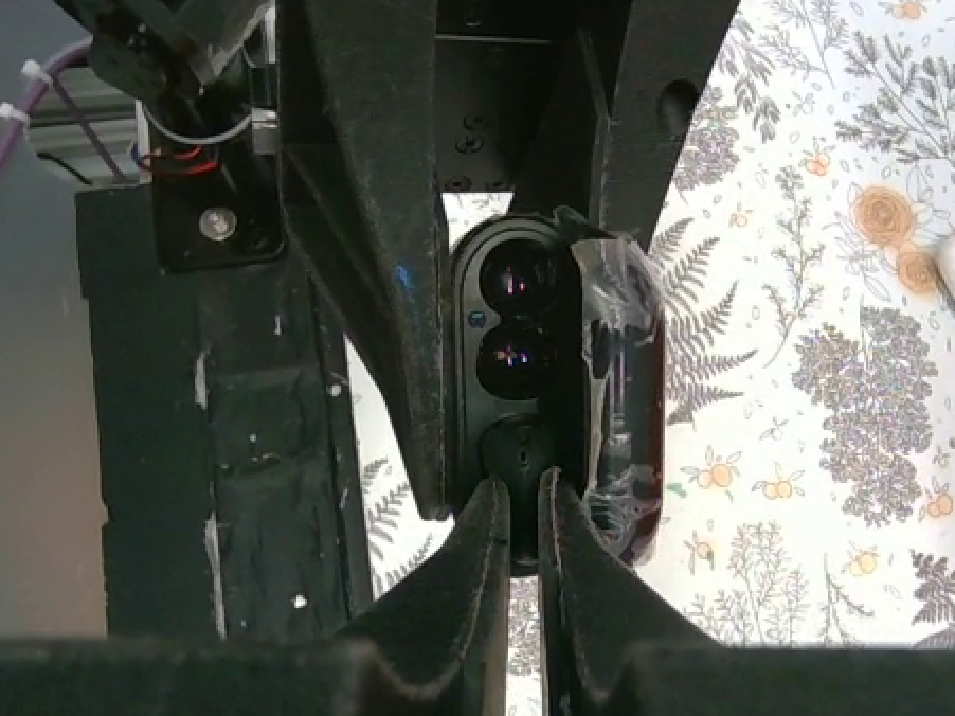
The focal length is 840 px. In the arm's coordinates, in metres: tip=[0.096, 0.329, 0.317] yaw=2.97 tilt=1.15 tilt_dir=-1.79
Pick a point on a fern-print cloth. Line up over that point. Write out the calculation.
Fern-print cloth: at (888, 475)
Spot straight below the gripper: (525, 497)
Offset right in the image ~ 0.234 m
Offset up in the image ~ 0.062 m
Image right, in the arm's axes = (cos(yaw), sin(yaw)) = (cos(2.97), sin(2.97)) = (-0.985, 0.171)
Image up, in the arm's axes = (-sin(yaw), cos(yaw)) = (-0.171, -0.985)
Move = offset right * image right + offset up * image up = 0.234 * (-0.985, 0.171) + 0.062 * (-0.171, -0.985) = (-0.241, -0.021) m
Goal = tip + move = (0.096, 0.329) + (-0.241, -0.021) = (-0.145, 0.308) m
Length of the move = sqrt((-0.241)**2 + (-0.021)**2) = 0.242 m
Lined up before moving (within 0.02 m)? 0.242 >= 0.02, so no
